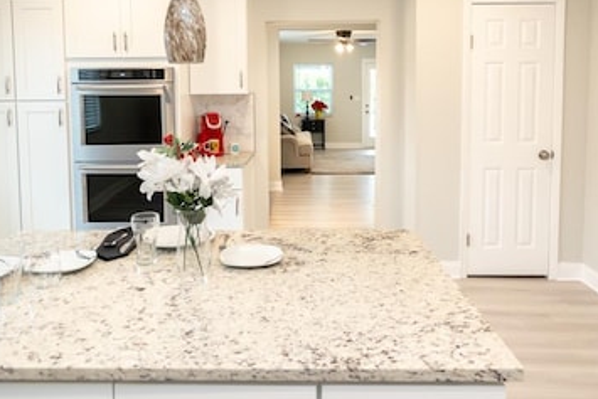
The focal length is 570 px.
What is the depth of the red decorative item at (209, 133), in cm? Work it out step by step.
Edge pixels: (212, 111), (212, 155)
Physical span ~ 35.4 cm
Span in the image = 155 - 111 = 44 px
Distance = focal length * physical span / span in the image = 570 * 35.4 / 44 = 458.6 cm
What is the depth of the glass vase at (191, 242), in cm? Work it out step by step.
Edge pixels: (192, 210), (194, 283)
Physical span ~ 22.8 cm
Span in the image = sqrt((194 - 192)**2 + (283 - 210)**2) = 73 px
Distance = focal length * physical span / span in the image = 570 * 22.8 / 73 = 178.0 cm
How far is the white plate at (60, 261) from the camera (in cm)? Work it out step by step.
Edge pixels: (24, 263), (95, 260)
Physical span ~ 22.5 cm
Span in the image = sqrt((95 - 24)**2 + (263 - 260)**2) = 71 px
Distance = focal length * physical span / span in the image = 570 * 22.5 / 71 = 180.6 cm
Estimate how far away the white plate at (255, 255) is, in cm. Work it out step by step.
Edge pixels: (219, 255), (283, 255)
Physical span ~ 20.5 cm
Span in the image = 283 - 219 = 64 px
Distance = focal length * physical span / span in the image = 570 * 20.5 / 64 = 182.6 cm
